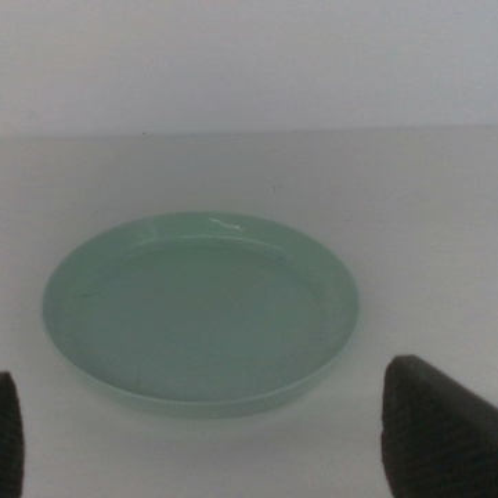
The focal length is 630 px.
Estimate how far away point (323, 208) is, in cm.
49.8
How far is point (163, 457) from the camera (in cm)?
29.0
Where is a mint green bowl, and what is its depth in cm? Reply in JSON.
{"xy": [201, 305], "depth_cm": 38.9}
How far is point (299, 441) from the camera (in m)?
0.295
